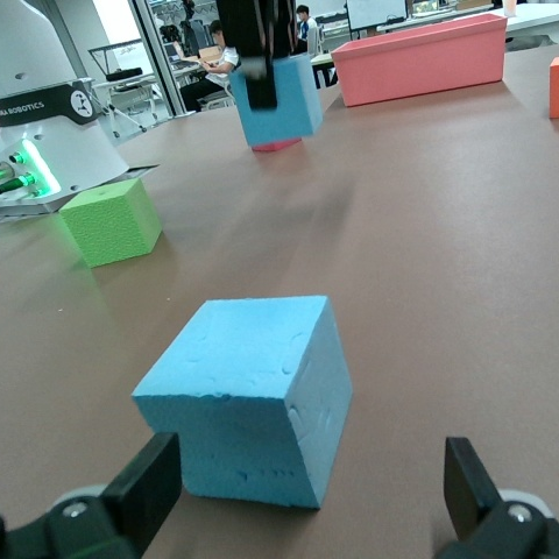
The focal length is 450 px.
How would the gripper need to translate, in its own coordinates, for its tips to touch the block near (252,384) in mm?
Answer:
21 mm to the left, 26 mm up, 8 mm back
